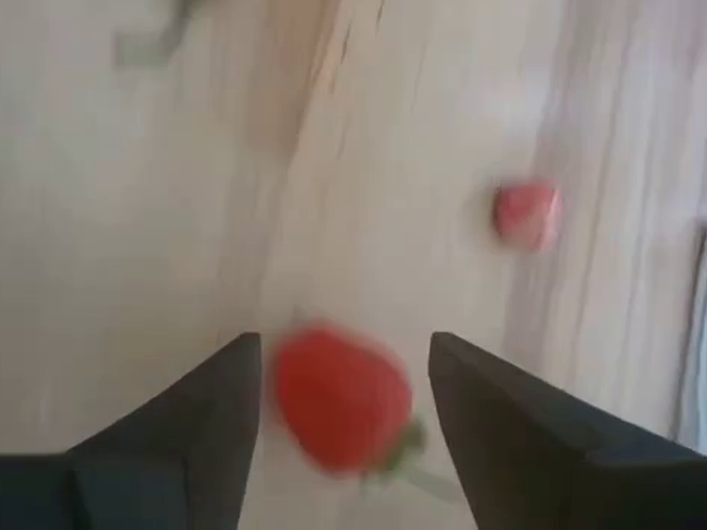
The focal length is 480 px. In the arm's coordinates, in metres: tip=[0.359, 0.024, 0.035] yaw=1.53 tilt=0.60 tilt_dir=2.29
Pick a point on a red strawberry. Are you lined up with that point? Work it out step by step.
Red strawberry: pixel (341, 399)
Spot straight below the gripper: (272, 330)
Error right in the image ~ 0.012 m
Error up in the image ~ -0.019 m
Image right, in the arm's axes = (cos(yaw), sin(yaw)) = (cos(1.53), sin(1.53)) = (0.041, 0.999)
Image up, in the arm's axes = (-sin(yaw), cos(yaw)) = (-0.999, 0.041)
Move = error right * image right + error up * image up = 0.012 * (0.041, 0.999) + (-0.019) * (-0.999, 0.041) = (0.019, 0.011) m
Goal = tip + move = (0.359, 0.024) + (0.019, 0.011) = (0.378, 0.035) m
Length of the move = sqrt(0.019**2 + 0.011**2) = 0.022 m
Lined up (within 0.02 m)? 0.022 >= 0.02, so no
